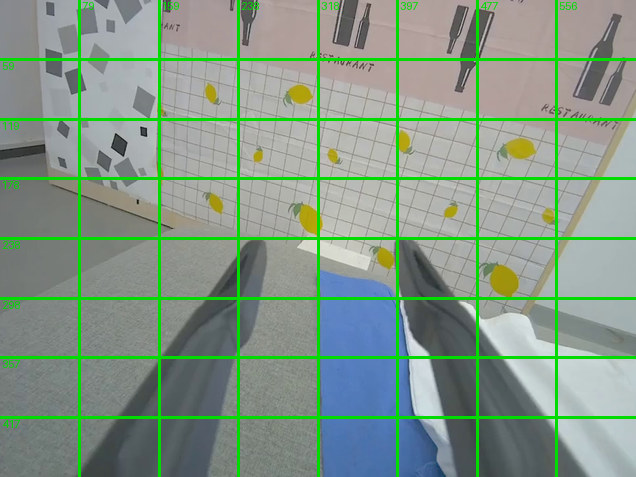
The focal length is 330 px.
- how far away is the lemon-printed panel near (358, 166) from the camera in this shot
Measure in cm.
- 95.6 cm or so.
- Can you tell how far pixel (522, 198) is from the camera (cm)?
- 86.0 cm or so.
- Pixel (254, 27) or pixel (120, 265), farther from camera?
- Probably pixel (254, 27).
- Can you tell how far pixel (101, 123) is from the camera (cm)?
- Looks like 116.9 cm.
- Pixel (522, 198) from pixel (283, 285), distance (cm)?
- About 75.0 cm apart.
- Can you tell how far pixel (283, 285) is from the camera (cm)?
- 42.5 cm from the camera.
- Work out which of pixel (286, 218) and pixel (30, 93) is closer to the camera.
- Pixel (286, 218), by the look of it.
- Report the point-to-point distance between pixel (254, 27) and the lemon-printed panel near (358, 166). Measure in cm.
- Around 48.8 cm.
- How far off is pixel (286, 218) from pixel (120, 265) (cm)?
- That's roughly 70.9 cm.
